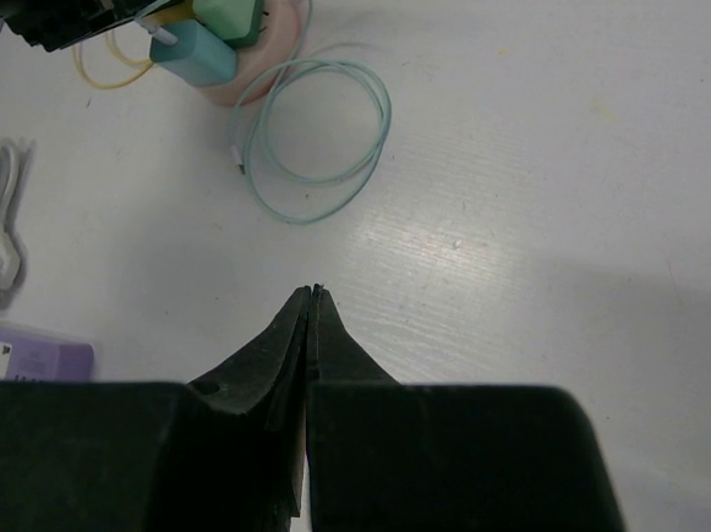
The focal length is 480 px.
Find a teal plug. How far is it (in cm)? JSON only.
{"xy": [201, 59], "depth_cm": 32.6}
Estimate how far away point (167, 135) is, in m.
0.411
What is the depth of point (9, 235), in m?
0.467
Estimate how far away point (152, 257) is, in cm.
38.7
